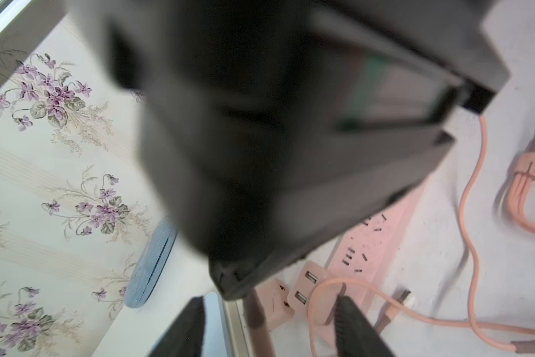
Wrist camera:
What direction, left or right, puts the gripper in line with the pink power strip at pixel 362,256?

right

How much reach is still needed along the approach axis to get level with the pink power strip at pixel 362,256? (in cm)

around 12.1 centimeters

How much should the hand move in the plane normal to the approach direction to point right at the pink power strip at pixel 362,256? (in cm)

8.9 centimeters to the right, 9.9 centimeters down

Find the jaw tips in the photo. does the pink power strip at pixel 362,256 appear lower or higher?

higher

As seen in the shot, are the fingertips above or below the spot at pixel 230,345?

above

